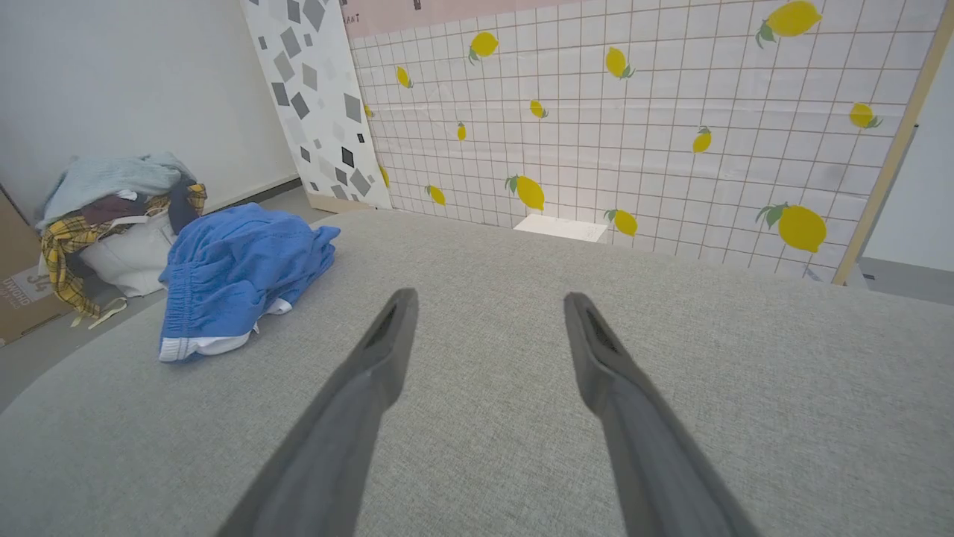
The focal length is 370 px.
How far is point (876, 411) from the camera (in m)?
0.200
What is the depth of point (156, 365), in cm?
32.5
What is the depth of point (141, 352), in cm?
35.0
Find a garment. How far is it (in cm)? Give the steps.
Pixel: (250, 256)
Edge pixels: (169, 295), (333, 251)
Apparent size = sqrt((333 - 169)^2 + (295 - 251)^2) = 170 px
True size ≈ 15.4 cm
Depth = focal length * true size / apparent size = 370 * 15.4 / 170 = 33.5 cm
